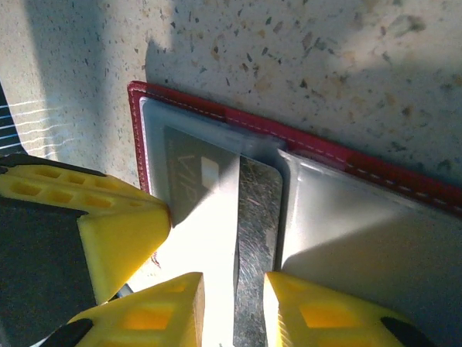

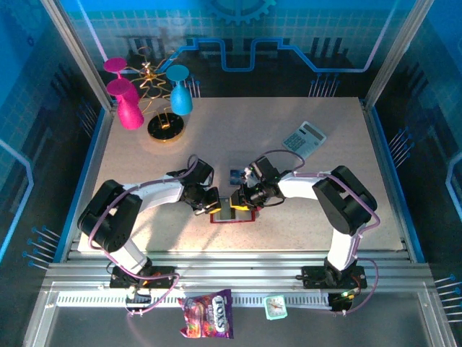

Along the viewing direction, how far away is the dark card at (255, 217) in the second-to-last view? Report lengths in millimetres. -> 89 mm
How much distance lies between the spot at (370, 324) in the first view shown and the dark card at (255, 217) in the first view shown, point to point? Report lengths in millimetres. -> 39 mm
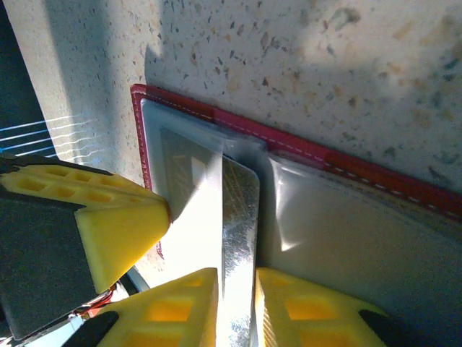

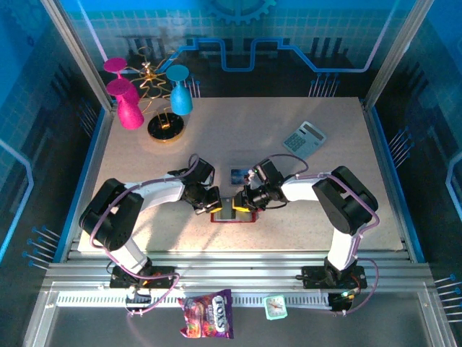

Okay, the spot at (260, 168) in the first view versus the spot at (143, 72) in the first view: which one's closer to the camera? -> the spot at (260, 168) in the first view
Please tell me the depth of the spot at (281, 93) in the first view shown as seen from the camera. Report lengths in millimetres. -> 80 mm
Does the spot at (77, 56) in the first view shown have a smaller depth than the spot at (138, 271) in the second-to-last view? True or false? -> true
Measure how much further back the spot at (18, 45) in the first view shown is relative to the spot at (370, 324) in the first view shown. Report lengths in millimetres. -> 226 mm
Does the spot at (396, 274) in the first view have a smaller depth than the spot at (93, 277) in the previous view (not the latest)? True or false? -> true
